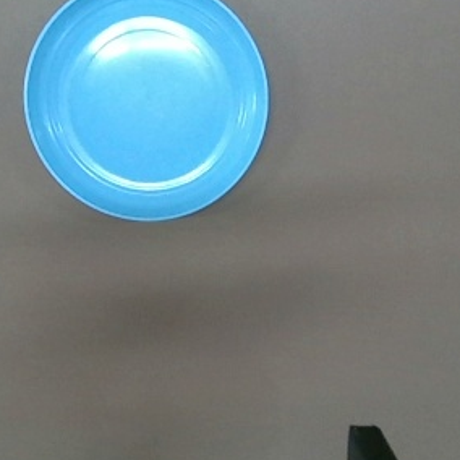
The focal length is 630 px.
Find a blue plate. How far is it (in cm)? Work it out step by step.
Pixel: (146, 81)
Edges: (25, 97), (268, 97)
Span in the image = 268 - 25 = 243 px
True span: about 19.6 cm
Distance = focal length * true span / span in the image = 630 * 19.6 / 243 = 50.8 cm
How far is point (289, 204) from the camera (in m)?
0.55
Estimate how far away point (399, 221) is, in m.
0.56
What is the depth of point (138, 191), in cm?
53.4
